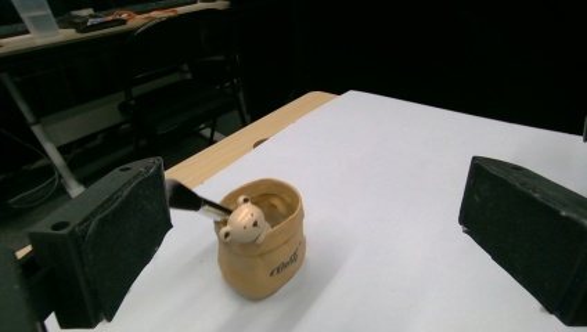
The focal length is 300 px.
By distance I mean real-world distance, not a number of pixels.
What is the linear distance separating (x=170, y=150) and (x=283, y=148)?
1434 mm

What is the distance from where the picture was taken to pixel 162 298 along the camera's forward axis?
27.3cm

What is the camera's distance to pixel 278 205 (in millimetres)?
292

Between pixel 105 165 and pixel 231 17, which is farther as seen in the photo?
pixel 105 165

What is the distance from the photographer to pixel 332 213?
1.149 ft

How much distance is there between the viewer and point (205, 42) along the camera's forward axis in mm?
1139

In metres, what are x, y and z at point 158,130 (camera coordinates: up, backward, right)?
(0.124, -1.069, -0.478)

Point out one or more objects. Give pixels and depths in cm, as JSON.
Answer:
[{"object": "pot", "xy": [263, 248], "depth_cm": 23.3}, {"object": "brush", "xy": [186, 198], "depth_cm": 21.0}]

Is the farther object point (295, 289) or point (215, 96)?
point (215, 96)

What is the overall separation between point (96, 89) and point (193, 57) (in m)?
0.738

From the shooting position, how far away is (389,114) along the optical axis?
0.552 meters

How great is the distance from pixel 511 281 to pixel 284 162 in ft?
0.963

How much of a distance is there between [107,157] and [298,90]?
117.0 cm

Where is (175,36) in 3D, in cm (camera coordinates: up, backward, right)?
(44.0, -101.6, -39.9)

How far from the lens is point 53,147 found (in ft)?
4.299

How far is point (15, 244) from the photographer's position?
1.228 m

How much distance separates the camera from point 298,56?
4.375 ft

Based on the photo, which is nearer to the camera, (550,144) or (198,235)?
(198,235)
